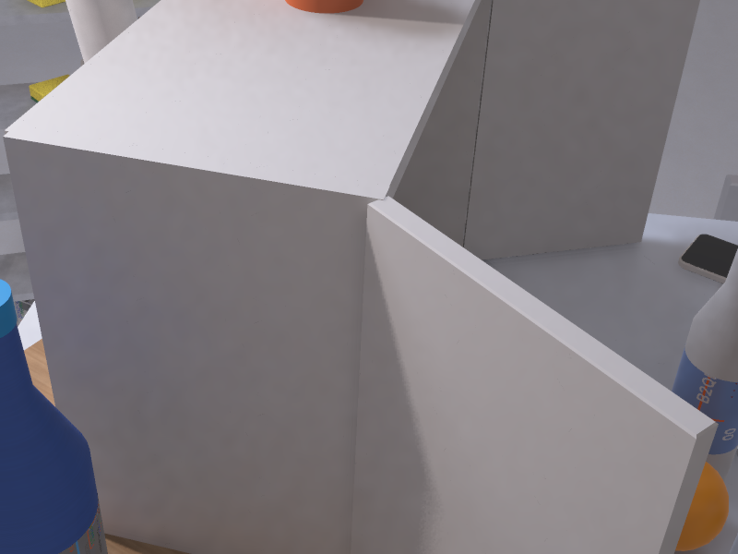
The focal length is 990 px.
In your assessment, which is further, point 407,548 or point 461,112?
point 461,112

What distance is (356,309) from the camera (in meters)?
0.555

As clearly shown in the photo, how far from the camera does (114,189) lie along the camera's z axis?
0.548 metres

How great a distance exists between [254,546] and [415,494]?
0.588 feet

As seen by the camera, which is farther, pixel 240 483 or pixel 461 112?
pixel 461 112

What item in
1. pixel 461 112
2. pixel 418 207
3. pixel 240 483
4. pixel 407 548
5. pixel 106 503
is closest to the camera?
pixel 407 548

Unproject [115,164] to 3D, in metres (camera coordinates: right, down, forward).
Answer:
(-0.138, -0.061, 0.538)

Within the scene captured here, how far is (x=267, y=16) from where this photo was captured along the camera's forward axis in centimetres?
70.7

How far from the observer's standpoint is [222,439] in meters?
0.643

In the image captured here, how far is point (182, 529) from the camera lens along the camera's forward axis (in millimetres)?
707

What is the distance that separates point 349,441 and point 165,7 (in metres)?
0.338

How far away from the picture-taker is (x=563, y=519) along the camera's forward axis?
0.465 m

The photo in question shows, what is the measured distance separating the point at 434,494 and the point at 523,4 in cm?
49.8

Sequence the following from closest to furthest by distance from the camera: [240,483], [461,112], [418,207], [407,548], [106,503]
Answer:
[407,548] < [240,483] < [106,503] < [461,112] < [418,207]

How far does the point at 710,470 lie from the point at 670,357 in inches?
8.48

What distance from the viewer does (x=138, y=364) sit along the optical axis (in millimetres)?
622

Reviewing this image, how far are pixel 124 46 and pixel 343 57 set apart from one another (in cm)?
14.5

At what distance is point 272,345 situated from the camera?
0.586m

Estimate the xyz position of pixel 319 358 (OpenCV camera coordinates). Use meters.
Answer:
(-0.029, 0.048, 0.582)

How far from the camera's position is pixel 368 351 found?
55.8 cm

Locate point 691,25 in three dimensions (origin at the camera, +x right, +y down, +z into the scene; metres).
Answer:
(0.304, -0.237, 0.934)

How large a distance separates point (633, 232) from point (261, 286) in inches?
24.19

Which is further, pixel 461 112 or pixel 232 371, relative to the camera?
pixel 461 112
